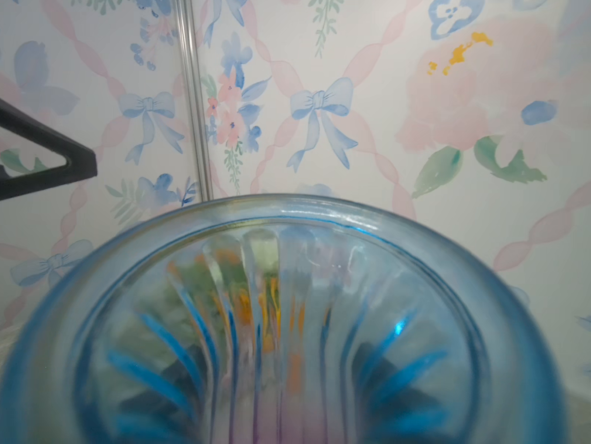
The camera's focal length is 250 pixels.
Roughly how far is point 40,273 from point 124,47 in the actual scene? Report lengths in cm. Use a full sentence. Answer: Point 40,273 and point 124,47 sit about 51.5 cm from each other.
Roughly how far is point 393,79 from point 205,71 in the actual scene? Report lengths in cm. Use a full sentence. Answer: Point 393,79 and point 205,71 sit about 51.6 cm from each other.
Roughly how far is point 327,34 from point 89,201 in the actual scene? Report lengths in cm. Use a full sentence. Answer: Point 327,34 and point 89,201 sit about 61.6 cm from each other.
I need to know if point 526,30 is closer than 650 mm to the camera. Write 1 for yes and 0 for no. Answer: 1
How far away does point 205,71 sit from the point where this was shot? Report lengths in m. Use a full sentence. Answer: The z-distance from the camera to point 205,71 is 0.674 m.
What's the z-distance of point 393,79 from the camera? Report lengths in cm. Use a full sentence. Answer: The range from the camera to point 393,79 is 41.5 cm.
